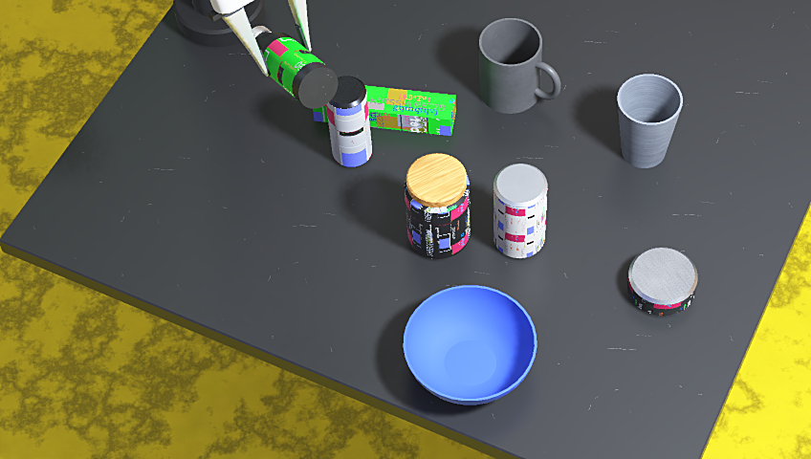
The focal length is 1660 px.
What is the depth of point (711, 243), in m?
2.117
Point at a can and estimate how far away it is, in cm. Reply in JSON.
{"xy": [662, 281], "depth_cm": 204.7}
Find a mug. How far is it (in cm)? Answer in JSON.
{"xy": [513, 79], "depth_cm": 218.7}
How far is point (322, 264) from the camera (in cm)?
212.4
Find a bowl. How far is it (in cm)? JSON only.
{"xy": [470, 344], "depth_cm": 204.4}
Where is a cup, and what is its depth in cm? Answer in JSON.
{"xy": [648, 108], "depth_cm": 217.8}
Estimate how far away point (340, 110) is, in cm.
210.2
